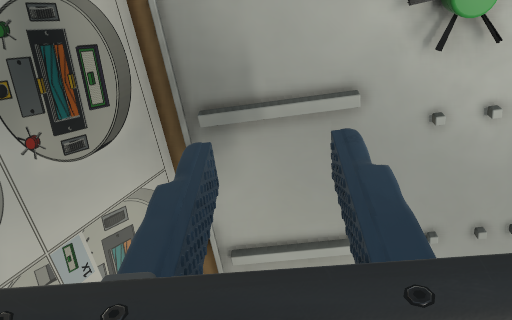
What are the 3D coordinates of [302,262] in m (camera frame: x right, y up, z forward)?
(0.034, -0.076, 0.314)

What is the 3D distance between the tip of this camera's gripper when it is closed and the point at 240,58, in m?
0.100

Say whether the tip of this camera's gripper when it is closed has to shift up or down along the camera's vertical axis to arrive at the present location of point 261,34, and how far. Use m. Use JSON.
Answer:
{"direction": "up", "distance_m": 0.069}

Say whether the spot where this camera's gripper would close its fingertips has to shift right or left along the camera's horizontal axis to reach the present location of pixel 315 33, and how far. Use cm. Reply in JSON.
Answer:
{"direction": "right", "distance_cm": 2.6}

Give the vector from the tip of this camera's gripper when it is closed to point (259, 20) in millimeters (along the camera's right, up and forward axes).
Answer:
(-5, 76, 69)

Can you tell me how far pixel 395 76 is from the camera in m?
0.245

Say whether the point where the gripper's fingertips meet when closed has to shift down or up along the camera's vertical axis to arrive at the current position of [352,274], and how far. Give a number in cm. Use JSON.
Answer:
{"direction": "down", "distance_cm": 2.0}

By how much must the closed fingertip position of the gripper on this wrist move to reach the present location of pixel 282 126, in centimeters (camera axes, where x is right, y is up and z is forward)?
(1.0, 2.0, 9.9)

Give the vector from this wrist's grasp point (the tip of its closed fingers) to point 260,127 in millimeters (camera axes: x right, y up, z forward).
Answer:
(-4, 20, 100)

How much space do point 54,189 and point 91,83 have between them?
5.7 centimetres

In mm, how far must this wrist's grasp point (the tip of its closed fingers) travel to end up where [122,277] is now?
83

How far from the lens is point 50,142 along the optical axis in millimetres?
206

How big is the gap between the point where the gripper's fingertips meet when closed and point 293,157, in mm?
110

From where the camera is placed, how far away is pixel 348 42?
0.237 metres

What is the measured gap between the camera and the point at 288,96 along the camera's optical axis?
0.253 m

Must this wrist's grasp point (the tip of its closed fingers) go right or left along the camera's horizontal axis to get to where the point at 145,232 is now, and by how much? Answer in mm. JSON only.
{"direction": "left", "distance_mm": 36}

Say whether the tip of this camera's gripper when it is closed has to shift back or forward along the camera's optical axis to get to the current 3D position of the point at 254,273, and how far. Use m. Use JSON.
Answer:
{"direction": "back", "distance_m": 0.087}

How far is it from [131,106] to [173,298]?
18.8 centimetres

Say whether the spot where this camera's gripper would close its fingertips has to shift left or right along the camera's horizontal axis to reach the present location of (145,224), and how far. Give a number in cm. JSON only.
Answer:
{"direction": "left", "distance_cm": 3.7}

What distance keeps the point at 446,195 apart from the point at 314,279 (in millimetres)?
239
